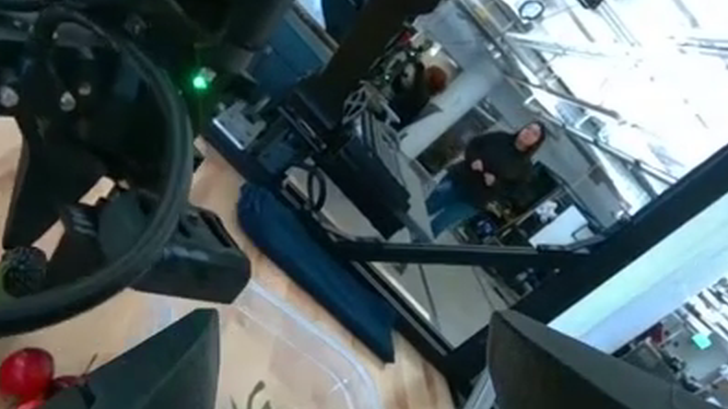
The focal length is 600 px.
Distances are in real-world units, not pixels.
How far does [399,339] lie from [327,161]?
8.32 inches

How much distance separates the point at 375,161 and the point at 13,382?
0.49 m

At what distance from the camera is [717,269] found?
1895 mm

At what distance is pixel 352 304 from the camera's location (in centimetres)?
49.9

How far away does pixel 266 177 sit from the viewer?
54.3 centimetres

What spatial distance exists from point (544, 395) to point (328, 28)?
69.6 cm

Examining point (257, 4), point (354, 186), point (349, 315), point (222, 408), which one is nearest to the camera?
point (257, 4)

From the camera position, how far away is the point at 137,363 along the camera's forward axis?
77 millimetres

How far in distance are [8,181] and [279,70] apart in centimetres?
38.8

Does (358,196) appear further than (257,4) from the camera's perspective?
Yes

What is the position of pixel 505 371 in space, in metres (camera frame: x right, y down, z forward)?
(0.023, 0.027, 0.100)

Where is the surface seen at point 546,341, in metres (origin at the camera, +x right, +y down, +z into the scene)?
(0.027, 0.021, 0.092)

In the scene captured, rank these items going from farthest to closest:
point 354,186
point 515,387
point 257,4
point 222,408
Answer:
point 354,186
point 222,408
point 257,4
point 515,387

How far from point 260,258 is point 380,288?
0.474 feet

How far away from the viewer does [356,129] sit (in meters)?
0.66

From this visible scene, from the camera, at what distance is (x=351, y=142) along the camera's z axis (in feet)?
2.12

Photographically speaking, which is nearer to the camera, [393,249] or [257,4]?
[257,4]

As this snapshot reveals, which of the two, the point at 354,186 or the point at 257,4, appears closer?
the point at 257,4

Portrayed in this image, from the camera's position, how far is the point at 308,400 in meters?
0.35

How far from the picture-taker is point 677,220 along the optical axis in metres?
0.52

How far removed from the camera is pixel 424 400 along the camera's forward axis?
0.51 metres

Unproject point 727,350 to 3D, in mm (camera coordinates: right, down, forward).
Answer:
(1221, 499, 2126)

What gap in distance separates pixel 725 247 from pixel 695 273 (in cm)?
10.8
